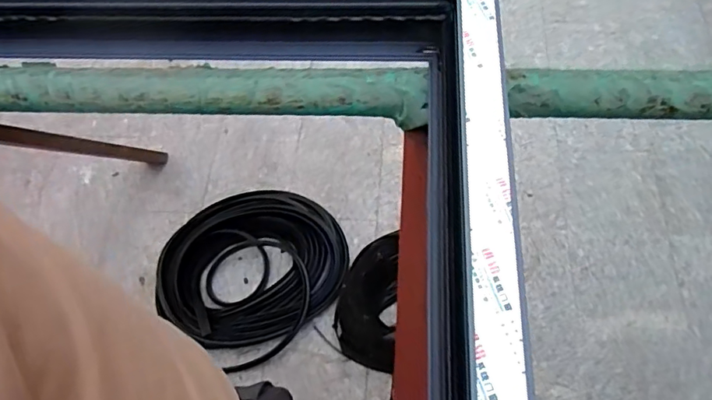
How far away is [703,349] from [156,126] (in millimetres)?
1920

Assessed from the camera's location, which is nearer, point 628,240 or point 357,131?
point 628,240

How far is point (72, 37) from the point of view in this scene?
58.5 centimetres

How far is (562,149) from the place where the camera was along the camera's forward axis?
5.750 ft

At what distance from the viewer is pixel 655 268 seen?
1.555 metres

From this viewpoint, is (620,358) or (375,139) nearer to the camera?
(620,358)

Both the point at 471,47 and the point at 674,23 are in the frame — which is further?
the point at 674,23

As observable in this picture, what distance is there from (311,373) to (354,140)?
0.814 metres

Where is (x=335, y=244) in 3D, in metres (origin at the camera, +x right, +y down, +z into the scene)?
(-0.065, 0.142, 1.620)

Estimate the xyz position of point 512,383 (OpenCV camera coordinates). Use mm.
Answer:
(98, 114, 320)

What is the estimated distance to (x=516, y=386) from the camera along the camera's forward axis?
0.319 metres

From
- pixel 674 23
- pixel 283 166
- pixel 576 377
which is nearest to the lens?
pixel 576 377

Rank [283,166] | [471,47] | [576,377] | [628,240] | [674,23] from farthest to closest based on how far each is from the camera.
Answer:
[674,23]
[283,166]
[628,240]
[576,377]
[471,47]

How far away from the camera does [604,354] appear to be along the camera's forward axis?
4.804ft

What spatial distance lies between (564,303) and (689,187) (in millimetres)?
593

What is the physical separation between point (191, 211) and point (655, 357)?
1.496m

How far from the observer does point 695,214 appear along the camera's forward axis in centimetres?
162.4

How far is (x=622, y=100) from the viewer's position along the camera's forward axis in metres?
0.535

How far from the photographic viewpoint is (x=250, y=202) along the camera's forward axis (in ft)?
5.570

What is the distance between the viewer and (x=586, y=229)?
5.344 ft

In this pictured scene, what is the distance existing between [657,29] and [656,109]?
181.2cm

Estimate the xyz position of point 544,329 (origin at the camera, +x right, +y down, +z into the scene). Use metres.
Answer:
(0.548, 0.378, 1.493)

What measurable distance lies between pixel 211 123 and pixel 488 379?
1.728 m
